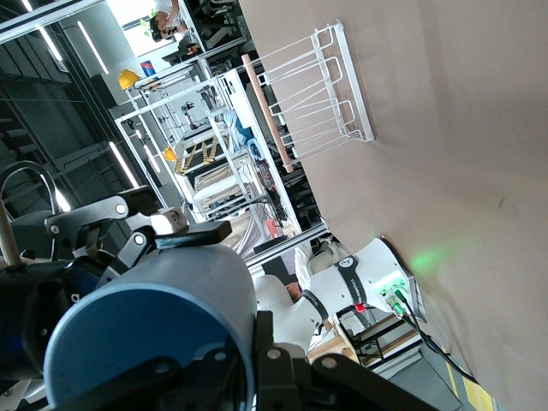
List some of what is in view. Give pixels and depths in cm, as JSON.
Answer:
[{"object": "cup", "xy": [153, 325], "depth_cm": 18.1}]

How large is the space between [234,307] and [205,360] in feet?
0.09

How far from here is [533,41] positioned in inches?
11.60

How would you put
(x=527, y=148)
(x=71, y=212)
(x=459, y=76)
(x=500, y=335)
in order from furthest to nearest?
1. (x=500, y=335)
2. (x=459, y=76)
3. (x=527, y=148)
4. (x=71, y=212)

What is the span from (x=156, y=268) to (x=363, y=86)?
59.4cm

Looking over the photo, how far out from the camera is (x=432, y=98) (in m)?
0.46

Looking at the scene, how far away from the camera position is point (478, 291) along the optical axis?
1.867ft

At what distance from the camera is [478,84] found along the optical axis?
0.37 meters

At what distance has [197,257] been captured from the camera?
169mm

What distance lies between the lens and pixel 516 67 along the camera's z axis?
31.9 centimetres

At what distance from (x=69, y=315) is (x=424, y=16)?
1.544ft

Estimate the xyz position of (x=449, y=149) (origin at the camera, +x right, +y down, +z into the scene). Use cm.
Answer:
(24.9, -8.3, 47.4)

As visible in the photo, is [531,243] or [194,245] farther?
[531,243]

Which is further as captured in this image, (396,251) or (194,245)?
(396,251)

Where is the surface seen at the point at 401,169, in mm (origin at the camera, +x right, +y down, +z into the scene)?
(242, -73, 640)

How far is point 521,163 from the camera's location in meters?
0.36

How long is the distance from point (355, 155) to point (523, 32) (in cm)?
53.6

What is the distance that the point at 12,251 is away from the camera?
0.23 meters
